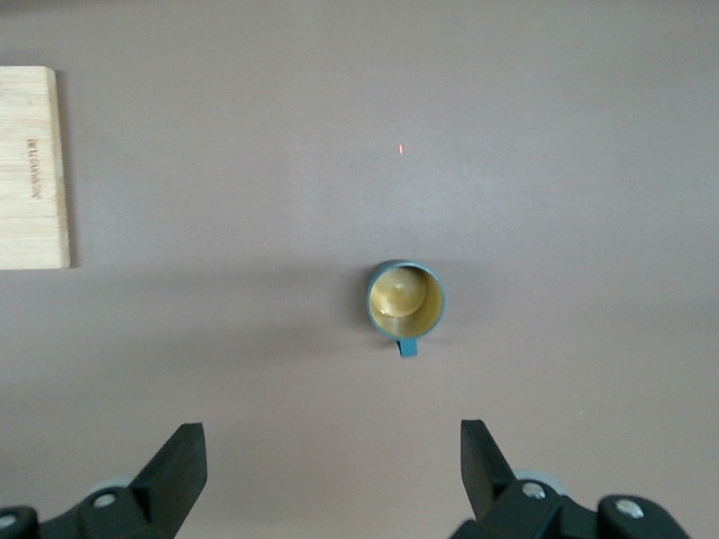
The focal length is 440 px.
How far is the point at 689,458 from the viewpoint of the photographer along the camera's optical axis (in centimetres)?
56.8

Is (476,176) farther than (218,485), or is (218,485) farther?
(218,485)

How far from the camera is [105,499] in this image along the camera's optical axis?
0.10 meters

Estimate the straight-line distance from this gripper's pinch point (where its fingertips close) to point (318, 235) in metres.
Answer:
0.39

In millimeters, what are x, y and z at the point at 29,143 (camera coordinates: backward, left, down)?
(-508, 392, -151)

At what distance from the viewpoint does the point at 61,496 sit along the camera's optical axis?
0.56 metres

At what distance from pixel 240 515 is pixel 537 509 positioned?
0.58m

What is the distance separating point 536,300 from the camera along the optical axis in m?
0.55

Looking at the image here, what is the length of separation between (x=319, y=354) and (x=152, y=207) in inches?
10.82

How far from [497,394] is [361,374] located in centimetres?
17.7

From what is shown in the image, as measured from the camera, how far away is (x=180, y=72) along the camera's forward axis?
20.29 inches

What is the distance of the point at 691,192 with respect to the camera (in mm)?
534

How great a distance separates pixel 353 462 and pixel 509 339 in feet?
0.84

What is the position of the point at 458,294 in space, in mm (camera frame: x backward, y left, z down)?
(-544, -121, 29)

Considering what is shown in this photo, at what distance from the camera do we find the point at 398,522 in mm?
573

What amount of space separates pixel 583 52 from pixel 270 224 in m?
0.43

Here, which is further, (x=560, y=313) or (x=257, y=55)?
(x=560, y=313)

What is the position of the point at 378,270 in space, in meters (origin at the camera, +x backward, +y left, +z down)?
(-0.534, -0.019, -0.002)

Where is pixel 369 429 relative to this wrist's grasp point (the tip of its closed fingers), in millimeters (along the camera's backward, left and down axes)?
(-396, -19, 145)

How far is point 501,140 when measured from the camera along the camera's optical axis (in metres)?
0.53

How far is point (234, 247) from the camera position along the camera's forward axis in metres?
0.54

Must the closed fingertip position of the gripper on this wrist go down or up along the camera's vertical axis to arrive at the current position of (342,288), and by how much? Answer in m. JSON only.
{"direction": "up", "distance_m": 0.039}

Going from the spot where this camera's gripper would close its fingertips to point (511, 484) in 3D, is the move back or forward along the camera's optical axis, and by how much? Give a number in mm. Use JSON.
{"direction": "back", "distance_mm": 53}

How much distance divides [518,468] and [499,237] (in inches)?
12.01
